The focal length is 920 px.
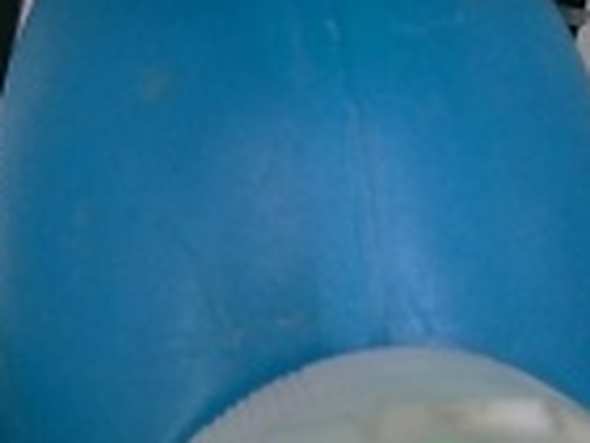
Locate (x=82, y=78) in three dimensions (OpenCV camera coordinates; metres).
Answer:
(-0.017, -0.011, 0.072)

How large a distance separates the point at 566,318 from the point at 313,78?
0.085 feet

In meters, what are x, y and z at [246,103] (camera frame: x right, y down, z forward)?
(-0.004, -0.009, 0.068)

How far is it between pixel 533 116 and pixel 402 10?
1.3cm

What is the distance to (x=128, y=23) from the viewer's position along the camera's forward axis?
0.239 ft

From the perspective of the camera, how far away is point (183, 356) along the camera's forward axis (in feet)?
0.207

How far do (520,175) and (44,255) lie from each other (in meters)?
0.037

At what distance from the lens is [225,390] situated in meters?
0.062

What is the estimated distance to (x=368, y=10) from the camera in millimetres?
73

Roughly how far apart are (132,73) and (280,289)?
0.021 m

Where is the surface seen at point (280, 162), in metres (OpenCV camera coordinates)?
(-0.001, -0.004, 0.067)

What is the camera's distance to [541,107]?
0.252 ft

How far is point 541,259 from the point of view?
7.1 centimetres

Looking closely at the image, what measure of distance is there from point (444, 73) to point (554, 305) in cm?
1.9

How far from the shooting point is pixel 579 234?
7.4 centimetres

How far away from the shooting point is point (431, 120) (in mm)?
71

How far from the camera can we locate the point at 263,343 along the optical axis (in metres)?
0.063
